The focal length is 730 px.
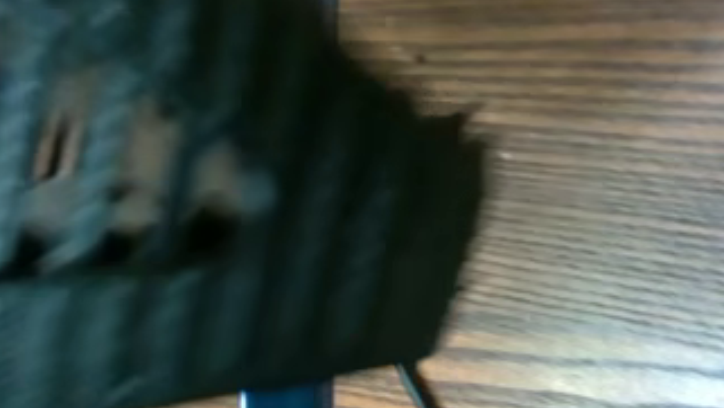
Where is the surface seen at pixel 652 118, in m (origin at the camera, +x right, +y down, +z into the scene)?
(0.065, -0.019, 0.172)

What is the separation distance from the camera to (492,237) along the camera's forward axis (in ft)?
0.665

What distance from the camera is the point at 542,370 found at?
208 mm

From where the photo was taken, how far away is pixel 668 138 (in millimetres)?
172

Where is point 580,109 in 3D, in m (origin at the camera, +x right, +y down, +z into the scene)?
(0.051, -0.022, 0.180)

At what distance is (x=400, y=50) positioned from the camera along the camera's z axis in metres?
0.199

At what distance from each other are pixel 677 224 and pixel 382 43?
0.087 m

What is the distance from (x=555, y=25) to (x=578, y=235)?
5.2 centimetres

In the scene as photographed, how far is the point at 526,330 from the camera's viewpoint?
0.207 meters

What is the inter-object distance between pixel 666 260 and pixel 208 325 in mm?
161

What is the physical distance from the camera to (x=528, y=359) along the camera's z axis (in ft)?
0.688

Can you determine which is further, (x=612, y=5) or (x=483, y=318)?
(x=483, y=318)

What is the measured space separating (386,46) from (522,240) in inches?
2.48

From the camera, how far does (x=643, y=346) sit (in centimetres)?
19.1

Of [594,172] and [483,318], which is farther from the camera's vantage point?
[483,318]

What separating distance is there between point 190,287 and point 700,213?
157 mm

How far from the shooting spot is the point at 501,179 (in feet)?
0.642

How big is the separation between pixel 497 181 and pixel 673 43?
0.053 m

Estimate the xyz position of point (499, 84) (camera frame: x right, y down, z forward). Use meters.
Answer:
(0.034, -0.029, 0.188)

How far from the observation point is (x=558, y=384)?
20.7 centimetres
